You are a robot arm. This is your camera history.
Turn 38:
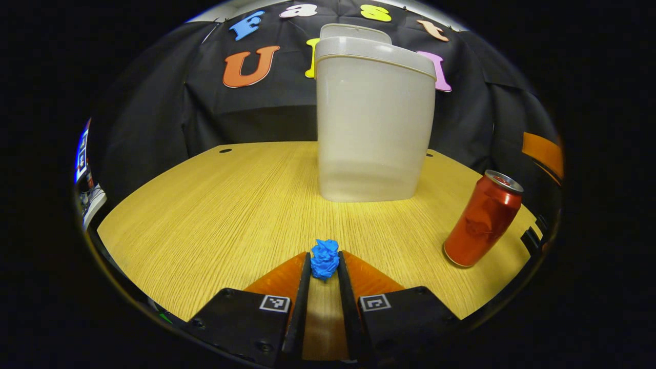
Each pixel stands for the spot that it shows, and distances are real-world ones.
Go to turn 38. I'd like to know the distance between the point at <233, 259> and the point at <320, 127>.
205mm.
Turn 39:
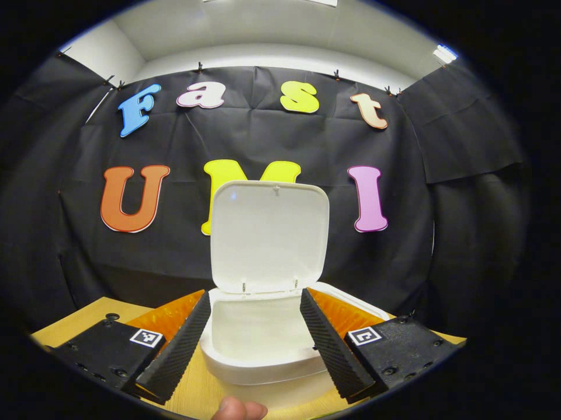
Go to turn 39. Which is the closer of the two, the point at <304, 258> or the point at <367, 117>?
The point at <304, 258>.
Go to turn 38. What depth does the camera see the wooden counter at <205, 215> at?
191mm.
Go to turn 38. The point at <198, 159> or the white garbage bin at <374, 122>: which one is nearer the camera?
The white garbage bin at <374, 122>.
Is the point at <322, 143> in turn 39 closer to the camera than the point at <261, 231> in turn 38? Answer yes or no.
No.
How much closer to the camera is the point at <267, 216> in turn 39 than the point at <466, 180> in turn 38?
67mm.
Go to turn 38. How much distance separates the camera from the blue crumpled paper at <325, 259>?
128mm.
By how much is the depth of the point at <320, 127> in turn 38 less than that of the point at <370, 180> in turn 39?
463mm.
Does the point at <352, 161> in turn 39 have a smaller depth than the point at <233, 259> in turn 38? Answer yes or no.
No.
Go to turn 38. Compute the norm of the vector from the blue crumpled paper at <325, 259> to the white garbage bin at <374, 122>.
179mm.
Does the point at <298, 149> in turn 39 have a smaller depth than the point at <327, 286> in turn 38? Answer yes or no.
No.
